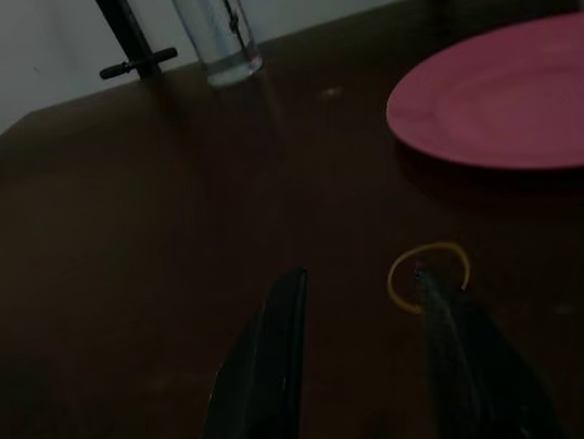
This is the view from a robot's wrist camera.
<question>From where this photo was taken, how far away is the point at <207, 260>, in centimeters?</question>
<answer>approximately 26.4 cm</answer>
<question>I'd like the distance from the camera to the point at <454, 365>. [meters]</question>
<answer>approximately 0.074 m</answer>
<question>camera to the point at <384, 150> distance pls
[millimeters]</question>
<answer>approximately 290 mm</answer>
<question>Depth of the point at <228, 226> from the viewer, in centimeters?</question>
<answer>approximately 28.6 cm</answer>
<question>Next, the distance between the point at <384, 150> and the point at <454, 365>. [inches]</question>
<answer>approximately 9.1 in</answer>
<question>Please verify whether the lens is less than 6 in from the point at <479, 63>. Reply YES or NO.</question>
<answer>NO</answer>
